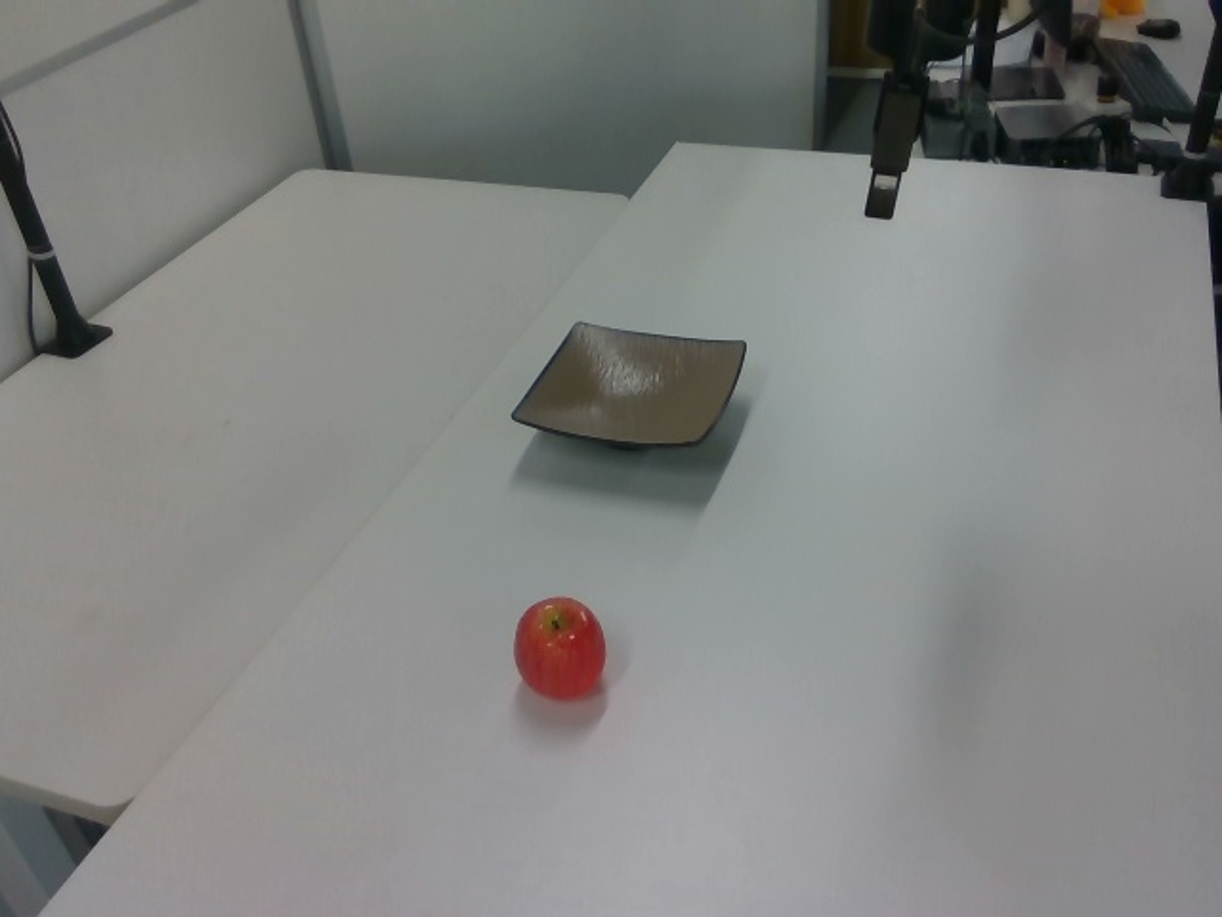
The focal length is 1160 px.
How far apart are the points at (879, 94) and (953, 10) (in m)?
0.078
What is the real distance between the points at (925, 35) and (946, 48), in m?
0.020
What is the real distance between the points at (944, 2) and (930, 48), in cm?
3.2
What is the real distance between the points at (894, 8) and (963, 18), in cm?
5.0
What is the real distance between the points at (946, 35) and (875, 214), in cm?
13.6
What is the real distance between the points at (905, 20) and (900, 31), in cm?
0.9
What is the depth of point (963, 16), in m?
0.830
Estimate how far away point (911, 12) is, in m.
0.824
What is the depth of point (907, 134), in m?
0.835
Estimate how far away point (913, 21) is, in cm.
82.7
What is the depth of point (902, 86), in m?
0.827
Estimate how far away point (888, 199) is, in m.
0.878
